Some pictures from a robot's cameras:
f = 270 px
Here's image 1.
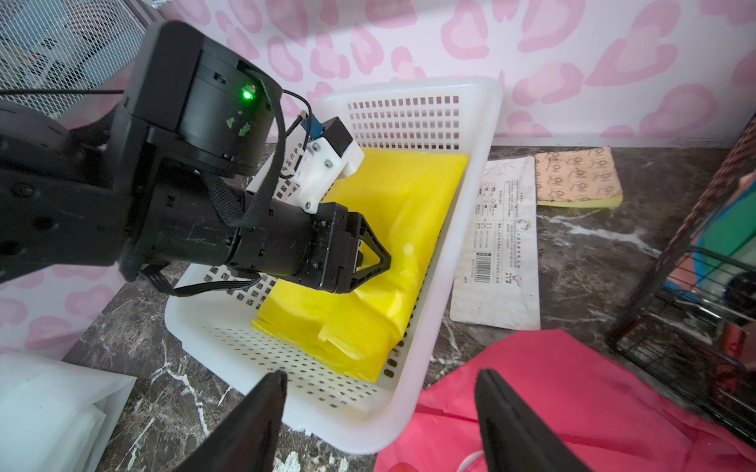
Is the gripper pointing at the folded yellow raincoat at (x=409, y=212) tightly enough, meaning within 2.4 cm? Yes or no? no
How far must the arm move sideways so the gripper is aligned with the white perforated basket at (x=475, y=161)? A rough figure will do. It's 9 cm right.
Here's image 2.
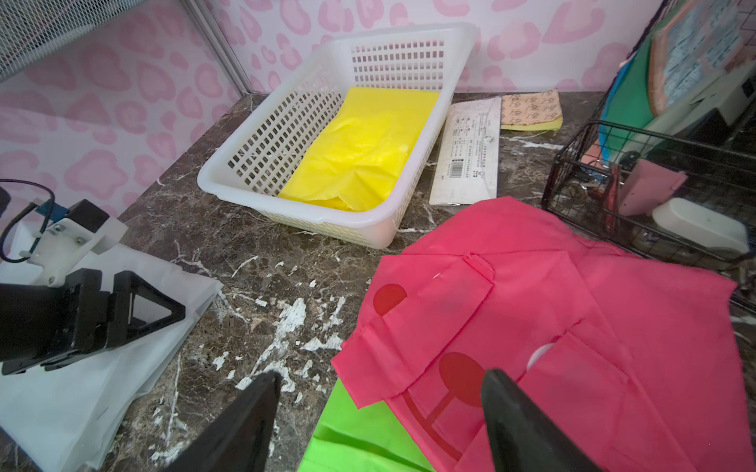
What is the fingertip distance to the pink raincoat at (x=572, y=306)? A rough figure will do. Around 20 cm, I'd say.
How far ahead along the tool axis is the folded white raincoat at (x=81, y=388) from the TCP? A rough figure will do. Roughly 11 cm.
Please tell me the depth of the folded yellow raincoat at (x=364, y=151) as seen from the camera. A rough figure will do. Approximately 37 cm.
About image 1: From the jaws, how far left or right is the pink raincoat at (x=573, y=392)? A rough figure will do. Best guess: 15 cm right.
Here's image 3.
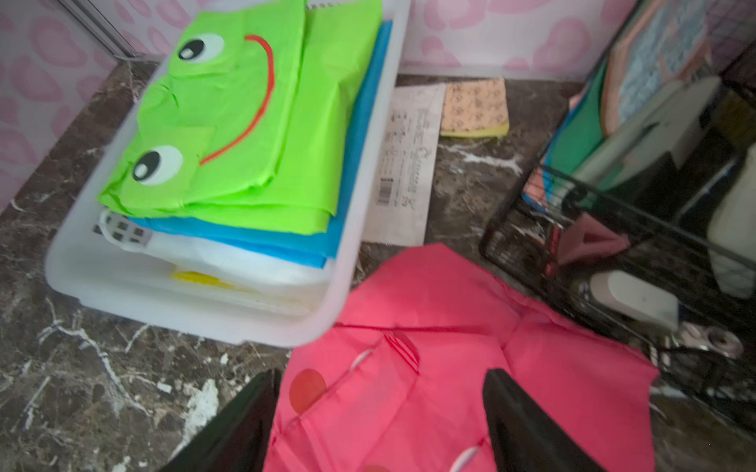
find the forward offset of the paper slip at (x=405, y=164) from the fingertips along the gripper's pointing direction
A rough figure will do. Roughly 25 cm.
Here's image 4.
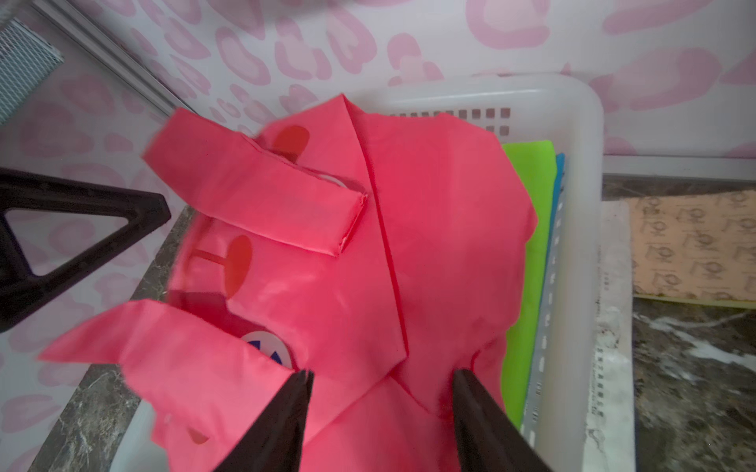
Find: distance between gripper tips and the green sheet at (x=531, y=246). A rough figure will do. roughly 10 cm
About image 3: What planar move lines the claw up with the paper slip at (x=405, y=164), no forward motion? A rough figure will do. 3 cm right and 2 cm up to line up with the paper slip at (x=405, y=164).
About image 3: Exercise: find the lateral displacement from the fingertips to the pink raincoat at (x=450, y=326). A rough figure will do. 6 cm right, approximately.
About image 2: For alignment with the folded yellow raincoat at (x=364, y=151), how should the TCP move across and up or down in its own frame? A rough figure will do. 2 cm left and 2 cm up in the gripper frame.
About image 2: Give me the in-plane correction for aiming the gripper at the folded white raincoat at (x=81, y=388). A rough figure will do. The move is 31 cm left and 17 cm down.
